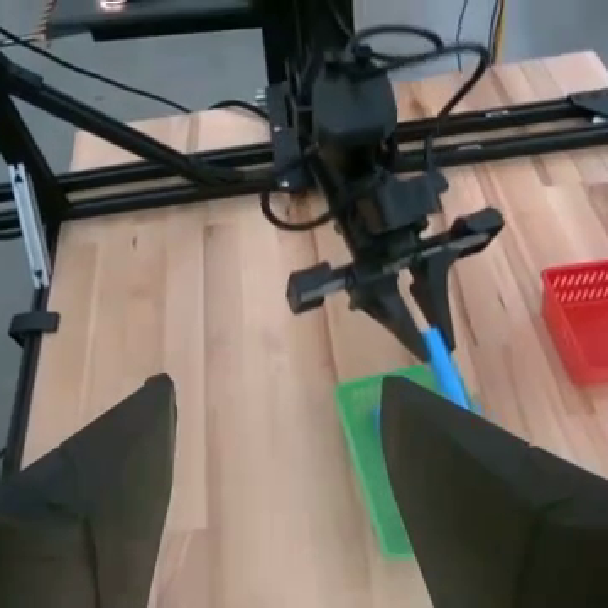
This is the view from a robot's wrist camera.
**Question:** how far to the green tray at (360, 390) from the fingertips
Tell me briefly.
**Answer:** My estimate: 41.0 cm.

